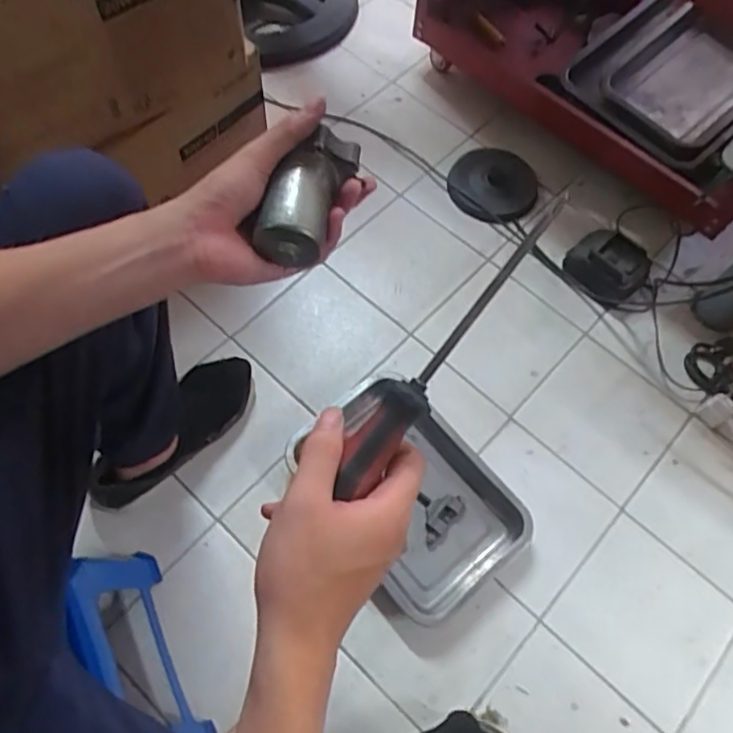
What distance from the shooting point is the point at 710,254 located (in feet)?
3.26

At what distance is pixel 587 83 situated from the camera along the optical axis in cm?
101.5

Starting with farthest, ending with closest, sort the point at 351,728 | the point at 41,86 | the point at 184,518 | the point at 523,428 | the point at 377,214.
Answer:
the point at 377,214 > the point at 523,428 > the point at 184,518 > the point at 351,728 > the point at 41,86

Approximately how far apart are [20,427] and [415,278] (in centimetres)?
68.6

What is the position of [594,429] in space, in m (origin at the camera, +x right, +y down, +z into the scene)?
(0.339, 0.094, 0.910)

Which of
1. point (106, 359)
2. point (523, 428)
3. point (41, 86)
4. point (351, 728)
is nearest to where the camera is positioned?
point (106, 359)

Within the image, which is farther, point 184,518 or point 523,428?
point 523,428

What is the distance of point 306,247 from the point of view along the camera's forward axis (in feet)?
1.35

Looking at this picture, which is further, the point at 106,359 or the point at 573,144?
the point at 573,144

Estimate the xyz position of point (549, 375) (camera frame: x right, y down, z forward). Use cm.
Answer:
(28.1, 1.4, 94.0)

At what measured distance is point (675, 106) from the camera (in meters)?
1.00

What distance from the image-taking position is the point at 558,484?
871mm

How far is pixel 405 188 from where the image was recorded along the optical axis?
1.04 metres

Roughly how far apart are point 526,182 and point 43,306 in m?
0.83

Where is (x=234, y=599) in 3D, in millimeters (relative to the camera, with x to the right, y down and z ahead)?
(-166, 292, 769)

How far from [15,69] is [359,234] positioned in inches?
21.09

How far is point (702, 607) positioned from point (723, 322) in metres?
0.43

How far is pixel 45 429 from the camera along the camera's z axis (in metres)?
0.42

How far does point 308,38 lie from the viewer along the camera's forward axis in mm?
1131

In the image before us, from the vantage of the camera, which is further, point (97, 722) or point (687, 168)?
point (687, 168)

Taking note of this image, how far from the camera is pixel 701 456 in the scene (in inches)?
35.10

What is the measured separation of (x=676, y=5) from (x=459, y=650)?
1046mm

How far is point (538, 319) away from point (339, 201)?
0.61 m
